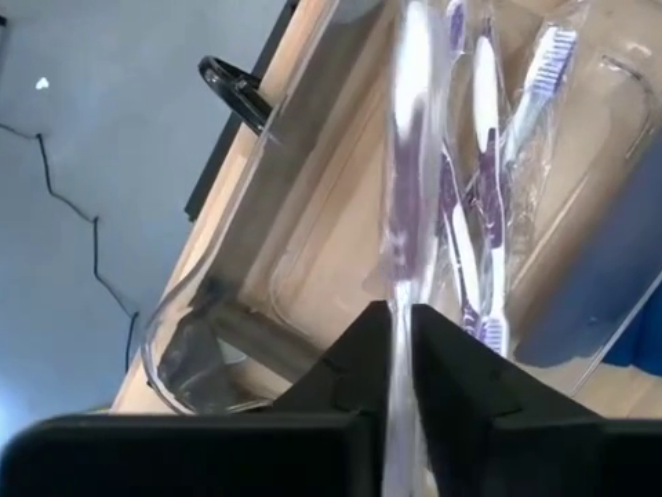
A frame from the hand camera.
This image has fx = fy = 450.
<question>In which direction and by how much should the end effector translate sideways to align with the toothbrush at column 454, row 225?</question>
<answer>Something like 36 millimetres to the right.</answer>
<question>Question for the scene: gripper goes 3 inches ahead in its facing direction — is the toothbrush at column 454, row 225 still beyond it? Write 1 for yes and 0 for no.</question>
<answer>1</answer>
